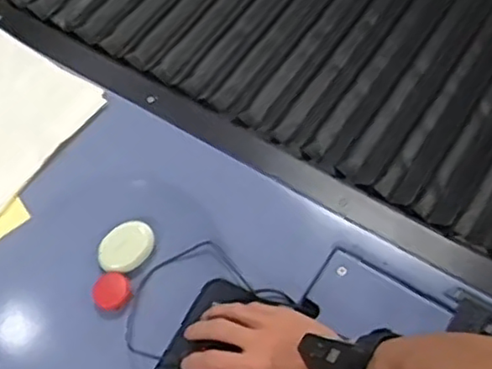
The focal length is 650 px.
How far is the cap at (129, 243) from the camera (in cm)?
71.9
